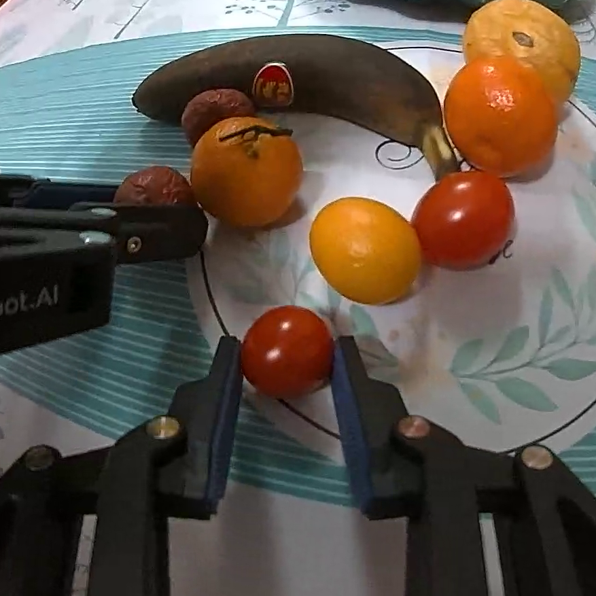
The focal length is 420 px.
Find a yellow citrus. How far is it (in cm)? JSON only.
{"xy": [364, 250], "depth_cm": 11.7}
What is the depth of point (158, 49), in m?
0.237
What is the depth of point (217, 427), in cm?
8.2
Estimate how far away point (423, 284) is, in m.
0.135
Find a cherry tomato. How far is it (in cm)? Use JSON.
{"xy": [288, 361], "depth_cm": 10.9}
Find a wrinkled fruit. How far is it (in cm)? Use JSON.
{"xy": [153, 187], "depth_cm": 14.0}
